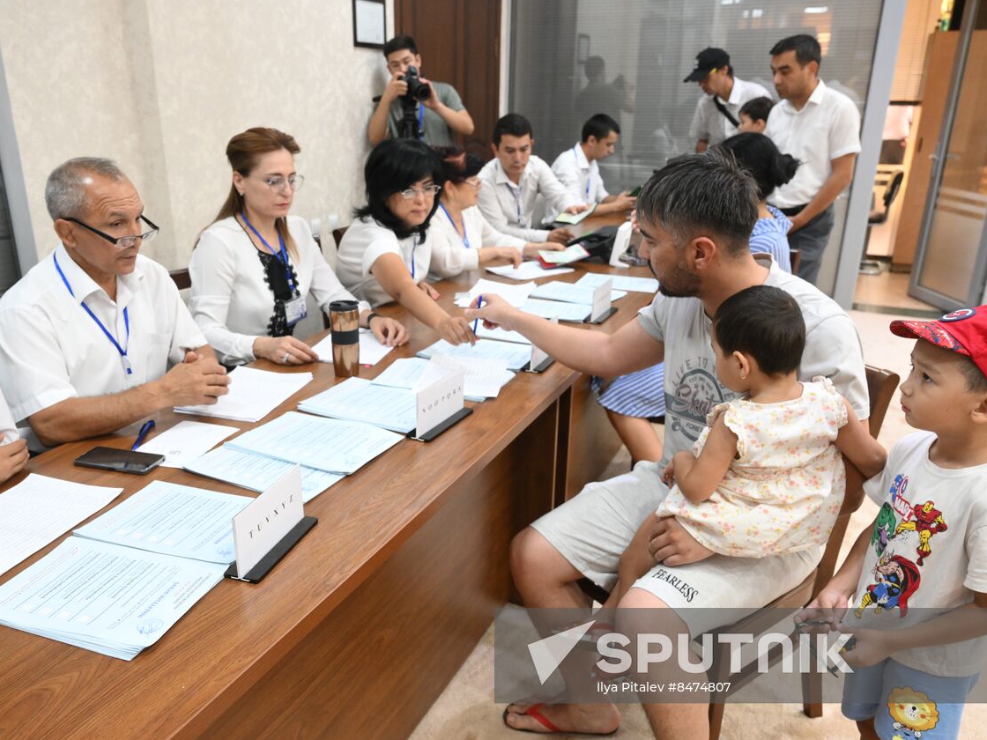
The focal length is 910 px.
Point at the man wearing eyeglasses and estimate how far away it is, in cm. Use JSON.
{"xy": [98, 321], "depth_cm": 193.5}
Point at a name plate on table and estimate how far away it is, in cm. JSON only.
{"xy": [269, 528], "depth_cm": 135.2}
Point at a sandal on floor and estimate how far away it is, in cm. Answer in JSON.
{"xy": [548, 724], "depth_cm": 194.5}
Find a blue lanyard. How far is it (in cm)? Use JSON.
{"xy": [101, 324], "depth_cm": 194.2}
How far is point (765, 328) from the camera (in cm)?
144.7
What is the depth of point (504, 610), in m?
2.37
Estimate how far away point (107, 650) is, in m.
1.18
